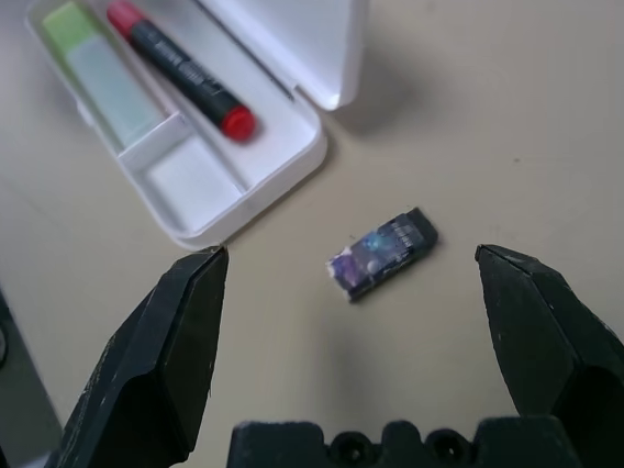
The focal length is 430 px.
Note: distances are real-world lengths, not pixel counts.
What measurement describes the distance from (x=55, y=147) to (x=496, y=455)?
254 millimetres

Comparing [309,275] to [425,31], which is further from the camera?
[425,31]

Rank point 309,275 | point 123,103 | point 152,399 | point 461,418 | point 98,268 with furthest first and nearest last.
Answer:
point 123,103 > point 98,268 > point 309,275 > point 461,418 > point 152,399

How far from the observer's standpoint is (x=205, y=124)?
217 millimetres

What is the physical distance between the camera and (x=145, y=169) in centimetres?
21.6

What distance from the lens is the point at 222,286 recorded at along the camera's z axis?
0.380 ft

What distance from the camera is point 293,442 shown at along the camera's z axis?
0.06m

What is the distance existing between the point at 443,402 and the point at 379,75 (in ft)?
0.49

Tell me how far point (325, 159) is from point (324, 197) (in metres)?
0.02

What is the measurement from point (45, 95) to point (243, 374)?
0.665ft

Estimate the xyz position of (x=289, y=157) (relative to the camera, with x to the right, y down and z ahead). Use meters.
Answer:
(-0.010, -0.035, 0.199)

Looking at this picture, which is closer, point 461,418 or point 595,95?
point 461,418

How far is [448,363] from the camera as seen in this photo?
15.8 cm

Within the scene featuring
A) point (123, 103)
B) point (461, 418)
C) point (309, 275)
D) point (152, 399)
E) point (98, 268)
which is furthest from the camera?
point (123, 103)

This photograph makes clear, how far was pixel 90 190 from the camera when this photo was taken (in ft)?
0.72

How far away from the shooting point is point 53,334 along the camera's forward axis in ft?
0.64

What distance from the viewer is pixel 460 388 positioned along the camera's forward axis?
154mm

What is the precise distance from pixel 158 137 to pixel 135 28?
0.224 feet

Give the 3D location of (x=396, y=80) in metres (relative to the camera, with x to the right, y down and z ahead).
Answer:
(0.041, -0.074, 0.209)

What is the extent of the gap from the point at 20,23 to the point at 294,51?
0.20 m

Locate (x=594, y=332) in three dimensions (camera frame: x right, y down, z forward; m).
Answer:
(0.053, 0.018, 0.079)

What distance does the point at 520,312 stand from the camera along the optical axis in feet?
0.31

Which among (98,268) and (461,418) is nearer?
(461,418)
